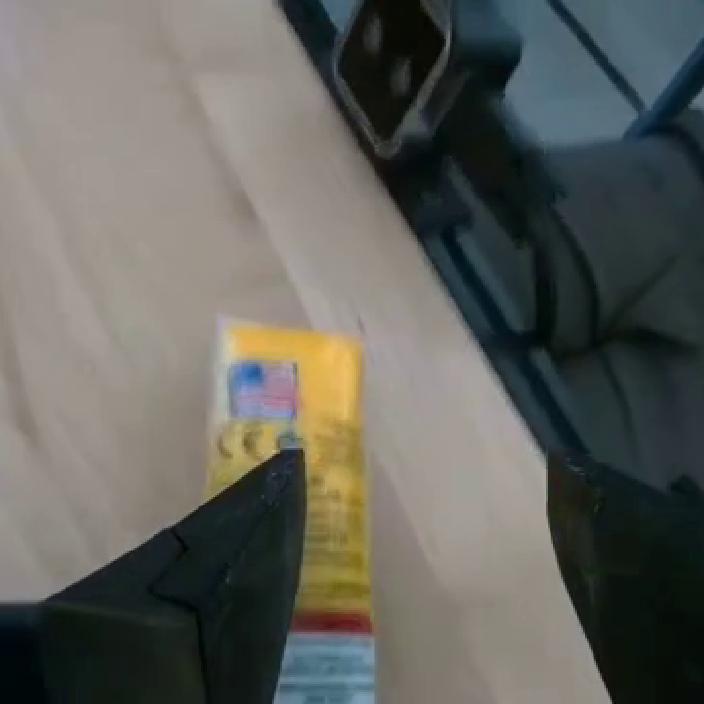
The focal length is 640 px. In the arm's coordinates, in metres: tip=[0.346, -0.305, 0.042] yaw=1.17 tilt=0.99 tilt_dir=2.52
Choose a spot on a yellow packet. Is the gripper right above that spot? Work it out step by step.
Yellow packet: pixel (331, 470)
Spot straight below the gripper: (373, 520)
Gap right in the image ≈ -0.009 m
Gap up in the image ≈ 0.009 m
Image right, in the arm's axes = (cos(yaw), sin(yaw)) = (cos(1.17), sin(1.17)) = (0.390, 0.921)
Image up, in the arm's axes = (-sin(yaw), cos(yaw)) = (-0.921, 0.390)
Move = gap right × image right + gap up × image up = -0.009 × (0.390, 0.921) + 0.009 × (-0.921, 0.390) = (-0.012, -0.005) m
Target = tip + move = (0.346, -0.305) + (-0.012, -0.005) = (0.334, -0.310) m
Distance to move = √((-0.012)² + (-0.005)²) = 0.013 m
Lined up (within 0.02 m)? 0.013 < 0.02, so yes
